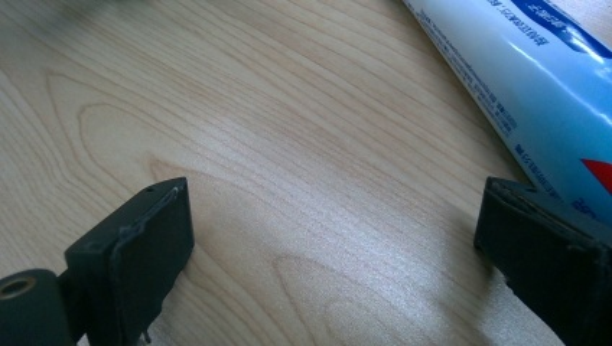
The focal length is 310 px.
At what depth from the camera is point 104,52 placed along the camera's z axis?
13.9cm

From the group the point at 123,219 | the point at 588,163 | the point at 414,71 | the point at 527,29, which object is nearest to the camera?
the point at 123,219

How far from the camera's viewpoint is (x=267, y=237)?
10.1 cm

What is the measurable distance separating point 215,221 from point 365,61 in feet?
0.298

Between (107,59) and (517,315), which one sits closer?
(517,315)

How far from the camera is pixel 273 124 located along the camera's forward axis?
120 mm

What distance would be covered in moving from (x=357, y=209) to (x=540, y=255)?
0.051m

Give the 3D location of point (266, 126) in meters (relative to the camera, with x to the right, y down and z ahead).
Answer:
(-0.015, -0.018, 0.120)

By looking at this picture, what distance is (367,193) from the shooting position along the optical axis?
0.352 ft

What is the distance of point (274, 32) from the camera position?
0.474ft

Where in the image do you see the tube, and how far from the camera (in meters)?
(518, 80), 0.098 meters

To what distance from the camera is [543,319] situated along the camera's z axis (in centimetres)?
6.7

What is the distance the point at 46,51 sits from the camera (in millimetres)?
140

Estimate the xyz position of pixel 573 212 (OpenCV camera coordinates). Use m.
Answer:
(0.057, 0.008, 0.066)

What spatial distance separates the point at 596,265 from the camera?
0.179 ft

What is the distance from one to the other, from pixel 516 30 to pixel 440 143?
43mm

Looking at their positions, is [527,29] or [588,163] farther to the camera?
[527,29]

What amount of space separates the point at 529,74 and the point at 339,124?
6.2cm
